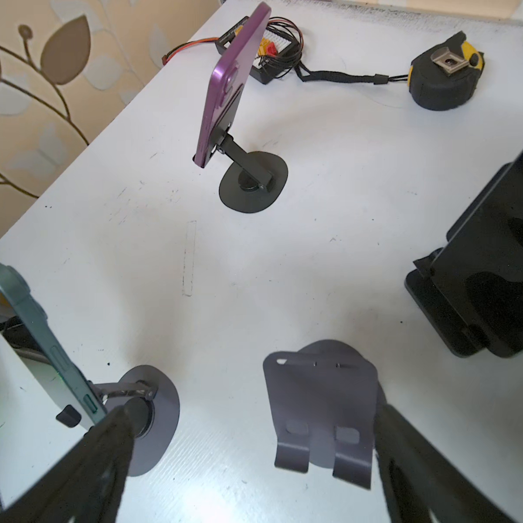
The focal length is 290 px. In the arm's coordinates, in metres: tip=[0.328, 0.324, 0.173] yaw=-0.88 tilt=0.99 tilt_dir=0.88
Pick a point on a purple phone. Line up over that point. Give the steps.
Purple phone: pixel (229, 75)
Spot straight below the gripper: (293, 421)
Error right in the image ≈ -0.014 m
Error up in the image ≈ 0.187 m
Image right, in the arm's axes = (cos(yaw), sin(yaw)) = (cos(-0.88), sin(-0.88)) = (0.637, -0.771)
Image up, in the arm's axes = (-sin(yaw), cos(yaw)) = (0.771, 0.637)
Move = error right × image right + error up × image up = -0.014 × (0.637, -0.771) + 0.187 × (0.771, 0.637) = (0.135, 0.130) m
New position = tip + move = (0.328, 0.324) + (0.135, 0.130) = (0.463, 0.454) m
Length of the move = √(0.135² + 0.130²) = 0.187 m
Lined up already (within 0.02 m)? 0.187 ≥ 0.02, so no
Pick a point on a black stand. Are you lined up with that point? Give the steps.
Black stand: pixel (253, 182)
Spot straight below the gripper: (293, 421)
Error right in the image ≈ -0.041 m
Error up in the image ≈ 0.231 m
Image right, in the arm's axes = (cos(yaw), sin(yaw)) = (cos(-0.88), sin(-0.88)) = (0.637, -0.771)
Image up, in the arm's axes = (-sin(yaw), cos(yaw)) = (0.771, 0.637)
Move = error right × image right + error up × image up = -0.041 × (0.637, -0.771) + 0.231 × (0.771, 0.637) = (0.152, 0.179) m
New position = tip + move = (0.328, 0.324) + (0.152, 0.179) = (0.480, 0.503) m
Length of the move = √(0.152² + 0.179²) = 0.235 m
Lined up (within 0.02 m)? 0.235 ≥ 0.02, so no
